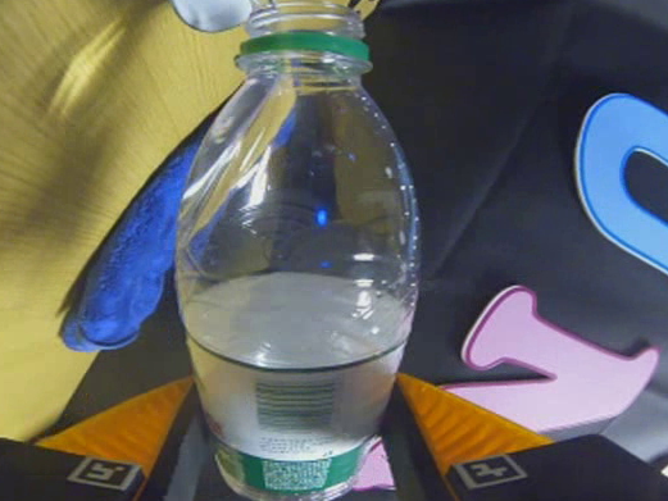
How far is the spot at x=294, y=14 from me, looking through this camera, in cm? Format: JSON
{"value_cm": 9.2}
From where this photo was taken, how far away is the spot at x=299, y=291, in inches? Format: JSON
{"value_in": 3.7}
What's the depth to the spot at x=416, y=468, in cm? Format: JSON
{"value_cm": 9.4}
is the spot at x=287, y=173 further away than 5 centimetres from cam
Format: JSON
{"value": true}
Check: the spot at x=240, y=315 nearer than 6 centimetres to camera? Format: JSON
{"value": false}
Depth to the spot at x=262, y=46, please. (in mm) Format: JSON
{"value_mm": 92}
